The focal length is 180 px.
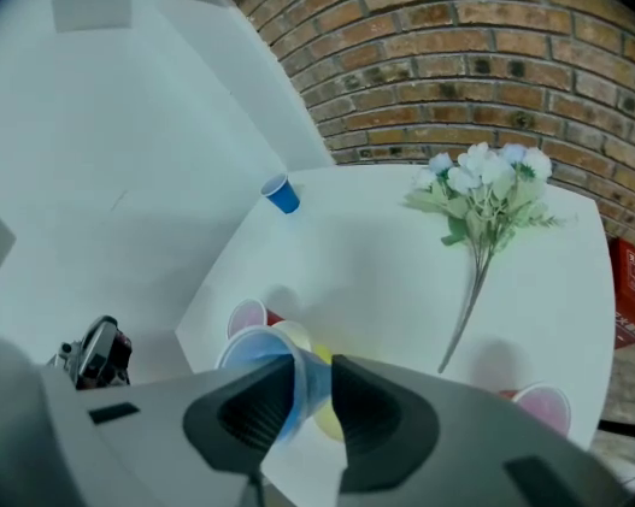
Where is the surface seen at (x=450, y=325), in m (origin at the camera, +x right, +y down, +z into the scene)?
(0.156, 0.082, 0.176)

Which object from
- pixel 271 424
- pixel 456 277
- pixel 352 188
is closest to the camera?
pixel 271 424

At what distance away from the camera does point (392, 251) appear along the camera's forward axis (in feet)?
0.86

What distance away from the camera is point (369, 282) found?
0.833 ft

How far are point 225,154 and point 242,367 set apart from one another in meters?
0.65

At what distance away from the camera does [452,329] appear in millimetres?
173

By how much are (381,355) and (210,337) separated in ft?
1.16

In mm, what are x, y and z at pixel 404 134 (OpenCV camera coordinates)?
(253, -353, 458)

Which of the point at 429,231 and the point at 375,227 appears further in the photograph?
the point at 375,227

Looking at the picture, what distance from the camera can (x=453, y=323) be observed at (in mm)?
175

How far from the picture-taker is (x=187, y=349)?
356mm

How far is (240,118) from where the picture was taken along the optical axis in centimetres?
43.3

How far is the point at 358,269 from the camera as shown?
0.896 feet

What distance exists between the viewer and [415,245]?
9.86 inches

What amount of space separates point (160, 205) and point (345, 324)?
1.875 feet

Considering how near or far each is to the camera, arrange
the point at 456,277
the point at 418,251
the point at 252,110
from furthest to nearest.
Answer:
1. the point at 252,110
2. the point at 418,251
3. the point at 456,277

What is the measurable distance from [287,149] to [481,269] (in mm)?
587

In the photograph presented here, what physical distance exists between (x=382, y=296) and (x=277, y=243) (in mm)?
252

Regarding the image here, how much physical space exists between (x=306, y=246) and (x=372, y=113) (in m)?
0.45

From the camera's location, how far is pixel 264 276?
0.36 metres

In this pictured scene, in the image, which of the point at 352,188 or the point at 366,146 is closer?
the point at 352,188

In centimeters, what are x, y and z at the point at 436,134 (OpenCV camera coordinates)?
(32.7, -33.3, 40.4)

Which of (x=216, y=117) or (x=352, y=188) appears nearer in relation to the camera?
(x=352, y=188)
